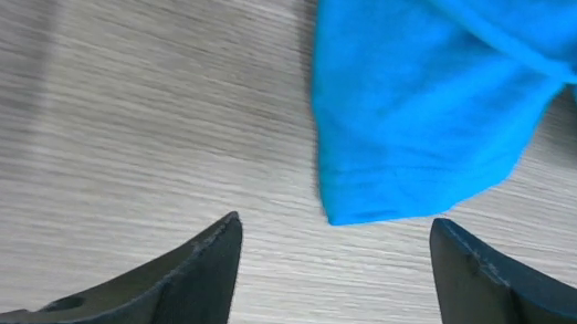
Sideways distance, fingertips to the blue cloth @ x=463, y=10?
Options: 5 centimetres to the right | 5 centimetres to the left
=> 5 centimetres to the right
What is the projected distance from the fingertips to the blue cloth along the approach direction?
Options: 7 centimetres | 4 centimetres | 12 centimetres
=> 7 centimetres
